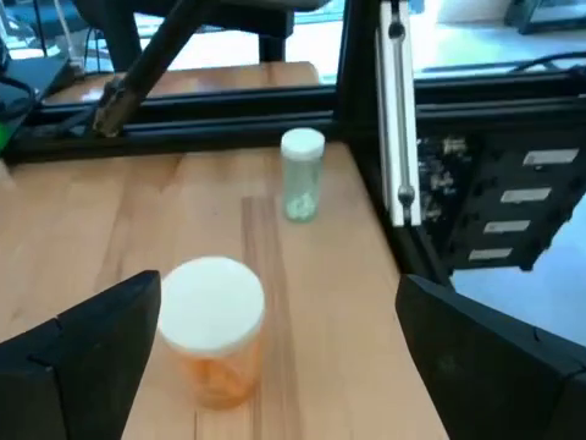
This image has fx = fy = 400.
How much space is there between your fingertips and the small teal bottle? 15.4 centimeters
